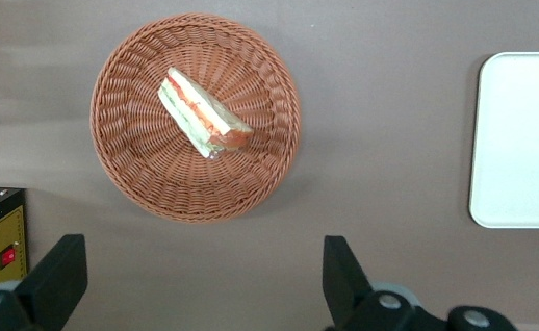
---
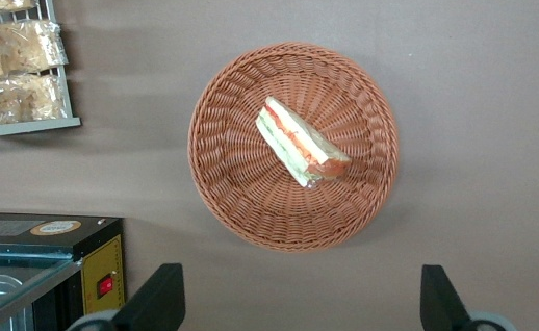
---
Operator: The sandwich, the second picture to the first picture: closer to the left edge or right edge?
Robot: left edge
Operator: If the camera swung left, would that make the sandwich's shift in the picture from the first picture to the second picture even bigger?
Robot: yes
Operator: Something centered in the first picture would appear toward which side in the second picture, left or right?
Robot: right
